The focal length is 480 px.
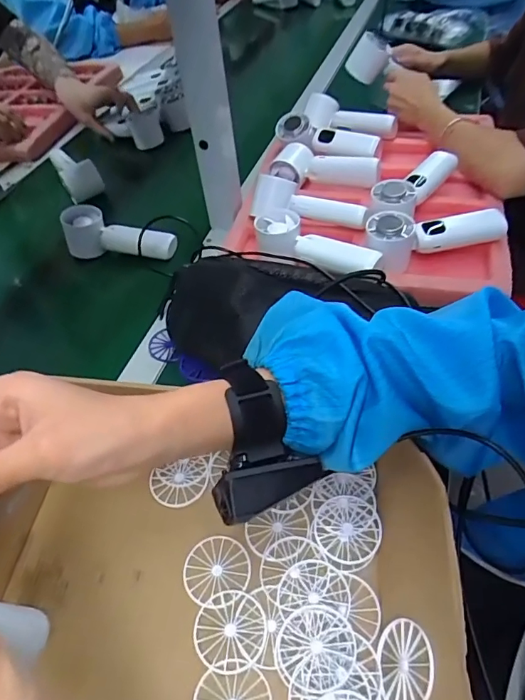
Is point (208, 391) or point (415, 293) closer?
point (208, 391)

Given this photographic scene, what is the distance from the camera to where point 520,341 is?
28.9cm

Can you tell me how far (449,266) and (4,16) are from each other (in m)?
1.059

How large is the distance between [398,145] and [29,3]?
1.073 metres

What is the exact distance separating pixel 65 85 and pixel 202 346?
70.4 centimetres

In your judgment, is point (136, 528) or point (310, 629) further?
point (136, 528)

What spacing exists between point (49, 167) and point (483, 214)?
0.746 m

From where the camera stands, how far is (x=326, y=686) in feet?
1.003

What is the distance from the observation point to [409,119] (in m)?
0.761

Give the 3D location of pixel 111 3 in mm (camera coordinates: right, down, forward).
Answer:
(-424, -974, 1342)

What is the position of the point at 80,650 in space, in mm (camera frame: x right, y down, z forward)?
(-127, 209, 333)

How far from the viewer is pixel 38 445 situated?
0.785 feet

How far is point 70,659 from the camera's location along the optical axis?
0.330 meters

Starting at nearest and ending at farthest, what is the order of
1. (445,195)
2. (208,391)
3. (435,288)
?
1. (208,391)
2. (435,288)
3. (445,195)

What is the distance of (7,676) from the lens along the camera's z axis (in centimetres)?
19.6

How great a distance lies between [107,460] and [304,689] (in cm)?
19.9

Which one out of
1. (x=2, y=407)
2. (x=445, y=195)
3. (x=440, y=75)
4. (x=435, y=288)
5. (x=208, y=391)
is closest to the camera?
(x=2, y=407)

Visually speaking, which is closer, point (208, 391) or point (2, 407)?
point (2, 407)

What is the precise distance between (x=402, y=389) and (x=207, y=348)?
0.236m

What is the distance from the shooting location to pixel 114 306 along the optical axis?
1.007 meters

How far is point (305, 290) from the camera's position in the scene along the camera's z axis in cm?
49.0

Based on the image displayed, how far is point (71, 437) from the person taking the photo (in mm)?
246

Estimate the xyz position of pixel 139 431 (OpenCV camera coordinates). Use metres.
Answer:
(-0.069, 0.046, 0.268)
